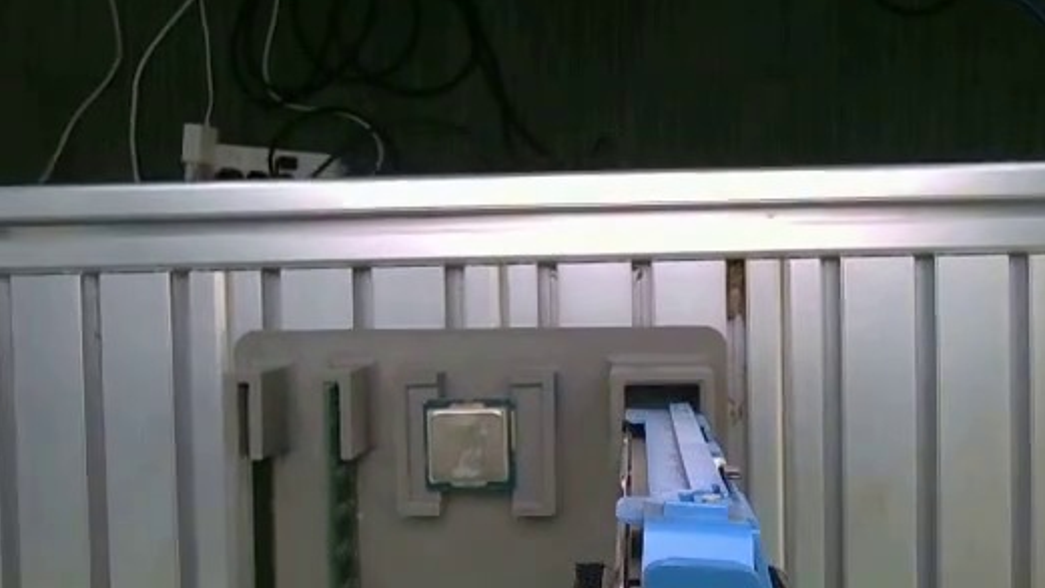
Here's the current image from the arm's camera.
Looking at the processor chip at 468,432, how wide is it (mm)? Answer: Roughly 34 mm.
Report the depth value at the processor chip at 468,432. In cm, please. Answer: Approximately 31.9 cm.
